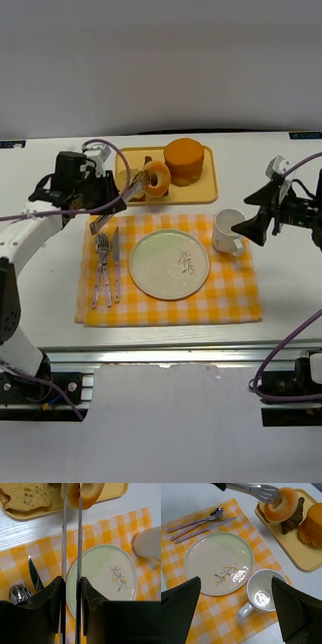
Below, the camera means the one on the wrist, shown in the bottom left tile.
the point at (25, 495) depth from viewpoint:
23.1 cm
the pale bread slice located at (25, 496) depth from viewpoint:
23.0 cm
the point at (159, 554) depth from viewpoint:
30.9 cm
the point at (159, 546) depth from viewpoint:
29.8 cm
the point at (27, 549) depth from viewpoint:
25.2 cm
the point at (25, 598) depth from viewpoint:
24.1 cm
